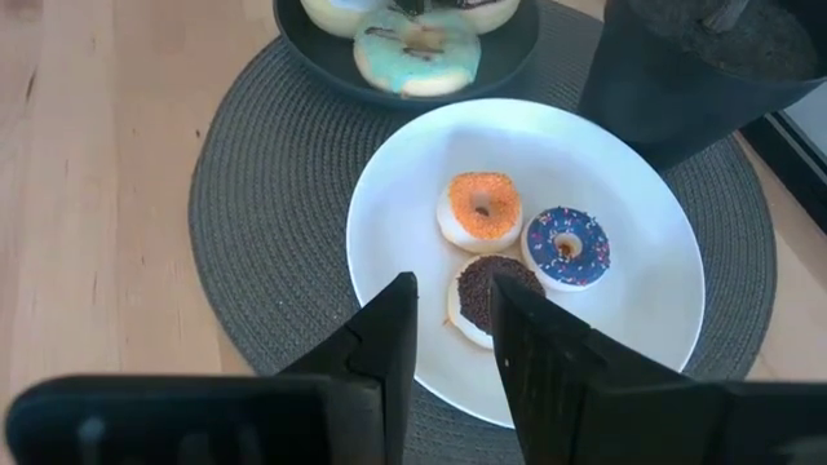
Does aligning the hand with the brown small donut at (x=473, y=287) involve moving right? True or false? true
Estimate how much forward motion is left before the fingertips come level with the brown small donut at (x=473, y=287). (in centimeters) roughly 9.1 cm
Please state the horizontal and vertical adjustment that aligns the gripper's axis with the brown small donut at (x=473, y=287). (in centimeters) right: 1.9 cm, then down: 4.4 cm
